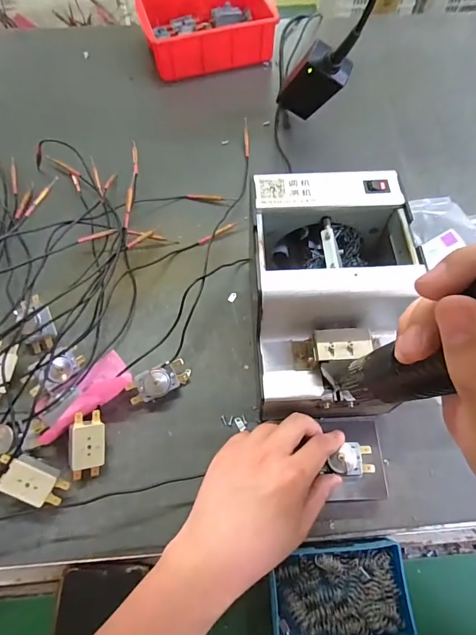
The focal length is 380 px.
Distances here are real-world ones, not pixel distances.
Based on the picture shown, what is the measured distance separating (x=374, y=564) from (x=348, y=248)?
11.20 inches

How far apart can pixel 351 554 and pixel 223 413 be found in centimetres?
17.0

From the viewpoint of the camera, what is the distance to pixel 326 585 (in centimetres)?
32.8

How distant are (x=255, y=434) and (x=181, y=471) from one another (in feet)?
0.308

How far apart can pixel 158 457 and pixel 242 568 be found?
139mm

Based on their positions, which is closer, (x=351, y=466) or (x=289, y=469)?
(x=289, y=469)

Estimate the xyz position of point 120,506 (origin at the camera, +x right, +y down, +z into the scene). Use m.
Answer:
(-0.104, 0.168, 0.340)

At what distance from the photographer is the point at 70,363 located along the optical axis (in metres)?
0.383

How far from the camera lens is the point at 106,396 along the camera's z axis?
0.365 meters

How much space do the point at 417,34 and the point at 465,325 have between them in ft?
2.447

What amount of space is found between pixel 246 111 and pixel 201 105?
0.243 ft

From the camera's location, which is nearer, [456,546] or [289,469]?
[289,469]

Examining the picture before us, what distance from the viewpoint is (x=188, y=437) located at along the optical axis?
367 mm

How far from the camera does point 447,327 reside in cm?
13.3

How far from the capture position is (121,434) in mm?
368

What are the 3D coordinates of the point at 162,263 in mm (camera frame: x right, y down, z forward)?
(-90, -64, 457)

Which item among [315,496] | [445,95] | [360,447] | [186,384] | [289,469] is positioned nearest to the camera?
[289,469]

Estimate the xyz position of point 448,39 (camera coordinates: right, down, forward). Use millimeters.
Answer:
(362, -479, 646)

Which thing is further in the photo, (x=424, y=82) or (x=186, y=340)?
(x=424, y=82)

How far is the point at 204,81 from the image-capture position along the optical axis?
0.623 metres

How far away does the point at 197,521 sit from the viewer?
0.868ft

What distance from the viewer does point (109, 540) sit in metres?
0.340

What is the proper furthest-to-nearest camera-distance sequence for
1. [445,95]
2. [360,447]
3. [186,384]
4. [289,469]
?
[445,95], [186,384], [360,447], [289,469]
